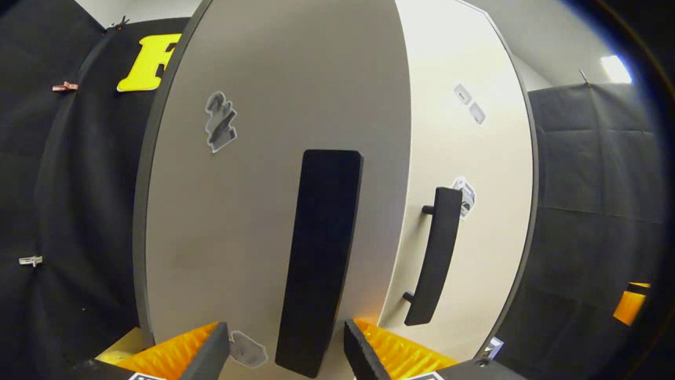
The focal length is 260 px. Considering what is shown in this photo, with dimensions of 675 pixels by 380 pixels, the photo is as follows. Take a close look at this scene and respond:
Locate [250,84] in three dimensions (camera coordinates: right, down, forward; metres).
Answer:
(-0.062, -0.094, 0.170)

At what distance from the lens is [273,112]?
6.26 inches

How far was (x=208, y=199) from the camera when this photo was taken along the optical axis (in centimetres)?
17.4

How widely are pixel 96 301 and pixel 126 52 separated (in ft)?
3.619

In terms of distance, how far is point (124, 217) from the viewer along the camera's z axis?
58.0 cm

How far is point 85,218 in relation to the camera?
1.663 ft

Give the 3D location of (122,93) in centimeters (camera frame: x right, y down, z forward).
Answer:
(-71.6, -42.0, 57.6)

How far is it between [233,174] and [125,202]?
0.722 metres

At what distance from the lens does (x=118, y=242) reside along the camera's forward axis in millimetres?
564

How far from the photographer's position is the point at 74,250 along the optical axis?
18.37 inches

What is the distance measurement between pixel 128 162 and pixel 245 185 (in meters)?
0.741

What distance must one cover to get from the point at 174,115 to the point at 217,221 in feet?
0.466

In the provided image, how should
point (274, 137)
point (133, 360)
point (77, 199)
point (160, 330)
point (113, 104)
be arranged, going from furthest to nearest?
point (113, 104) → point (77, 199) → point (160, 330) → point (274, 137) → point (133, 360)

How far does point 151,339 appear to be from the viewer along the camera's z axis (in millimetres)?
205

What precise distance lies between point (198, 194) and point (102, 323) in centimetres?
96.1

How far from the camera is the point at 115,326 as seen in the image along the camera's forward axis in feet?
1.667

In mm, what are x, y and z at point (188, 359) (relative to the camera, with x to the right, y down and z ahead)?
(-64, 88, 74)

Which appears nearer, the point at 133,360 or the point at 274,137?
the point at 133,360

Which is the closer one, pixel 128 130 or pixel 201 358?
pixel 201 358

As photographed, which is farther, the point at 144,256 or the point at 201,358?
the point at 144,256

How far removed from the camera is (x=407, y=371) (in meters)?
0.077

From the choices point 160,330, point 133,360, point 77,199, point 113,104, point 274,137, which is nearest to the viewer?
point 133,360

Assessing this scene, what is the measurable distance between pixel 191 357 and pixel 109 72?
3.544ft
